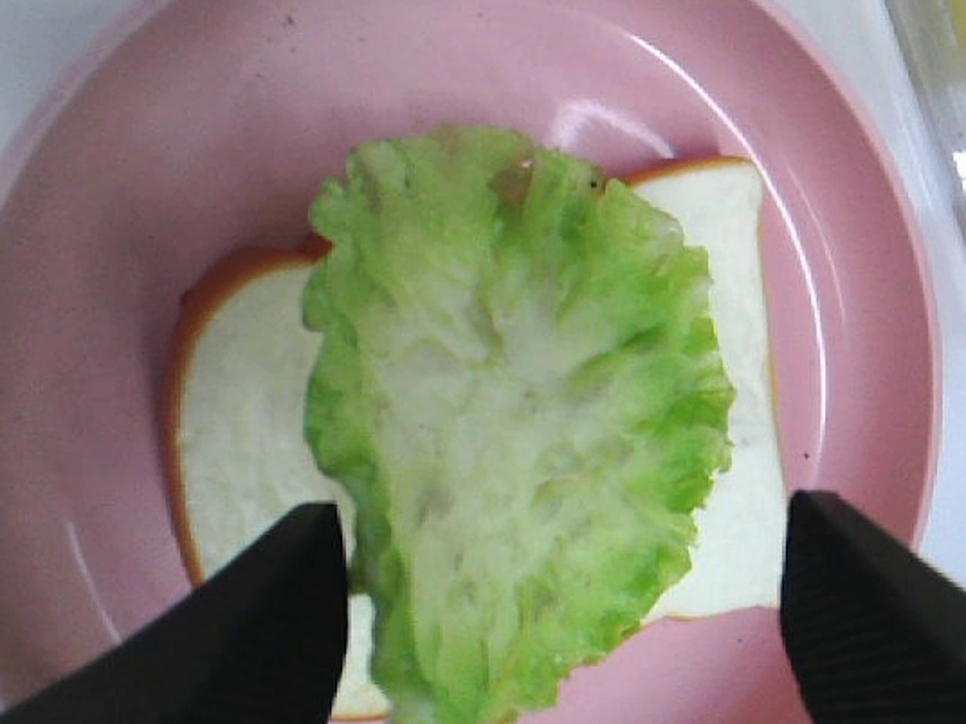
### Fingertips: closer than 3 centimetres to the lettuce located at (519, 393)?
no

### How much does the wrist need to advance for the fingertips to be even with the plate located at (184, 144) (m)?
0.061 metres

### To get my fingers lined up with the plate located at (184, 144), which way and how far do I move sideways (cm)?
left: 6.6 centimetres

